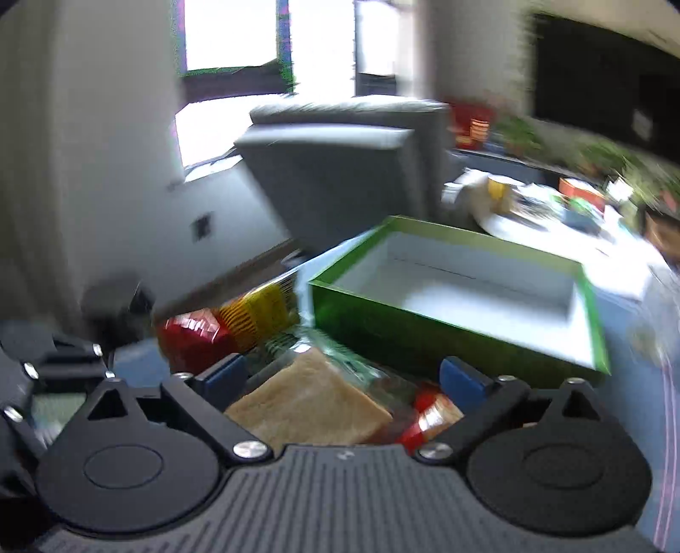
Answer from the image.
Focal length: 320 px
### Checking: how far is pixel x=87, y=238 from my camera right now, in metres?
Approximately 0.751m.

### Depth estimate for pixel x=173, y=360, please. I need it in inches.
Approximately 8.4in.

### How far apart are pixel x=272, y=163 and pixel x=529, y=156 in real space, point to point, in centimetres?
Approximately 203.8cm.

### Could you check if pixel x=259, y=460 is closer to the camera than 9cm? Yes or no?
Yes.

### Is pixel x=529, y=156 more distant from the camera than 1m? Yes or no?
Yes.

